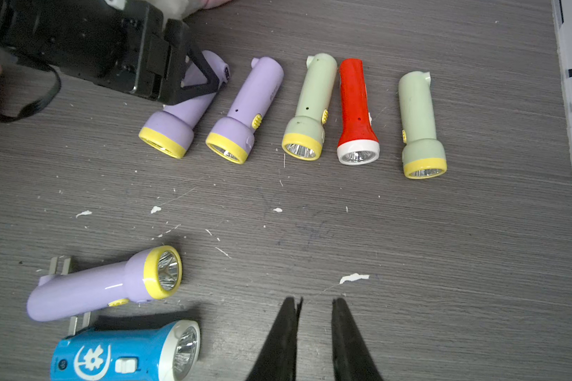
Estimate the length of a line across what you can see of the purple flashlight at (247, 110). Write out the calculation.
Actual size: about 11.9 cm
Opposite edges: (222, 156), (276, 61)
Size in pixels = sqrt((276 - 222)^2 + (156 - 61)^2) = 109 px
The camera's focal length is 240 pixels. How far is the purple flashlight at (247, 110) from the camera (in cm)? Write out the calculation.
Depth = focal length * actual size / size in pixels = 240 * 11.9 / 109 = 26.2 cm
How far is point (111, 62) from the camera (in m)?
0.182
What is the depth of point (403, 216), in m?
0.279
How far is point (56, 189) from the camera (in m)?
0.267
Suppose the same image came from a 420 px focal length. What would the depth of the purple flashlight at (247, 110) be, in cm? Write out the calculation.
Depth = focal length * actual size / size in pixels = 420 * 11.9 / 109 = 45.9 cm
